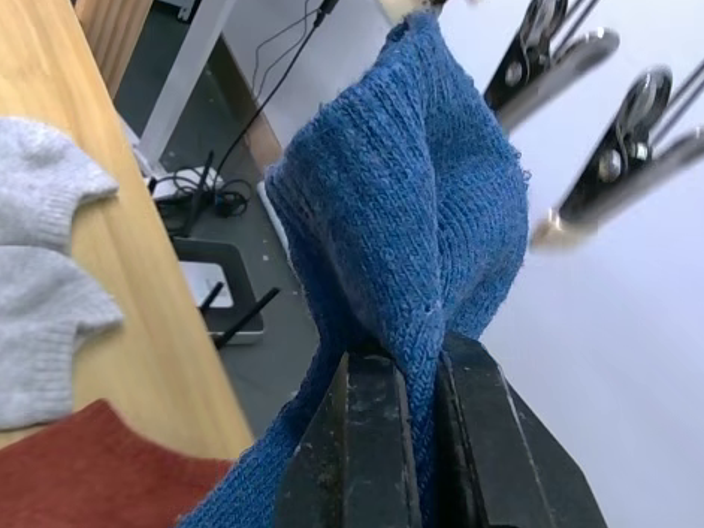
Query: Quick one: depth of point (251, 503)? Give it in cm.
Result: 9.1 cm
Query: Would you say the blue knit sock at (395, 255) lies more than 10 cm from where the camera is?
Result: no
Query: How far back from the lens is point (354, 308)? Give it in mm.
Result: 91 mm
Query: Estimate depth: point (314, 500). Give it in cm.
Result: 6.4 cm
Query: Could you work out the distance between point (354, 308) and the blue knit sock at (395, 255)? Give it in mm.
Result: 11 mm
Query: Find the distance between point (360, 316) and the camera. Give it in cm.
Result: 9.0 cm
